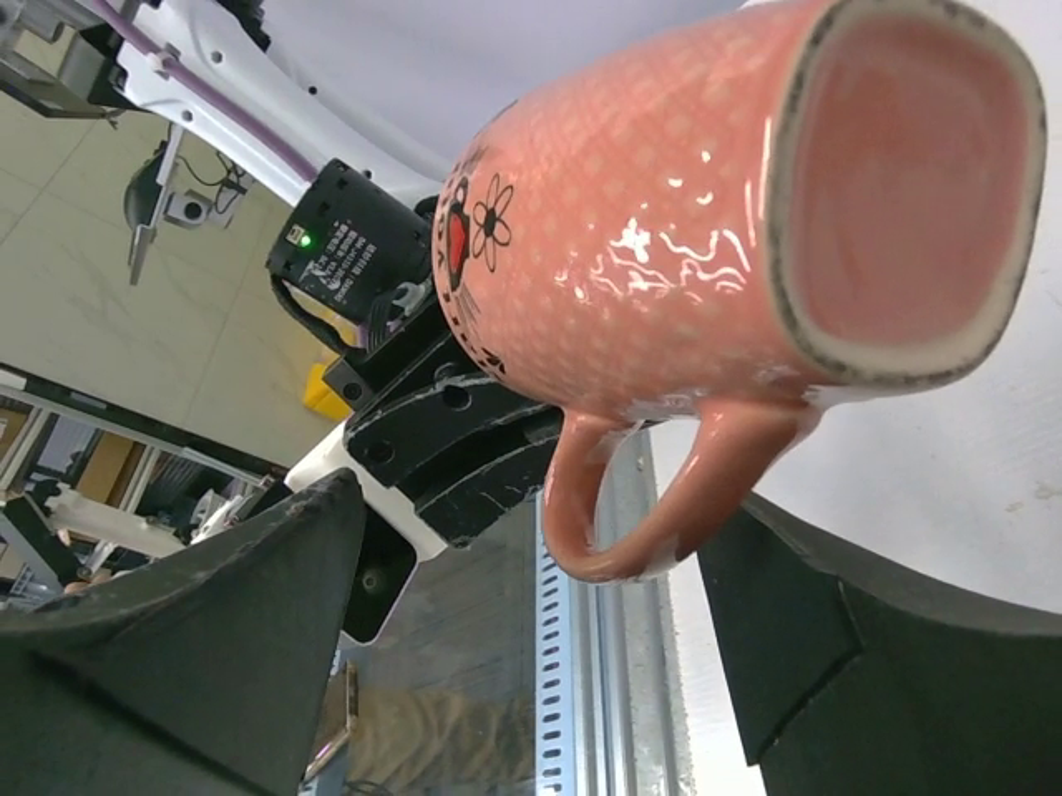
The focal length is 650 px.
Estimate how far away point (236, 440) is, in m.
2.527
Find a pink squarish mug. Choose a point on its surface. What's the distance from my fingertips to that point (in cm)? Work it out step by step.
Where the fingertips would meet: pixel (527, 479), depth ≈ 14.9 cm
Pink squarish mug: pixel (769, 211), depth ≈ 6.3 cm
Forward = object depth - fingertip depth = 6.3 - 14.9 = -8.6 cm
Right of the fingertips ≈ 2.5 cm
Down from the fingertips ≈ -3.6 cm
Straight-line distance = √(forward² + right² + down²) = √((-8.6)² + 2.5² + (-3.6)²) = 9.7 cm
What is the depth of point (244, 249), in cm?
274.8
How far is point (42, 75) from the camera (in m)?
0.651
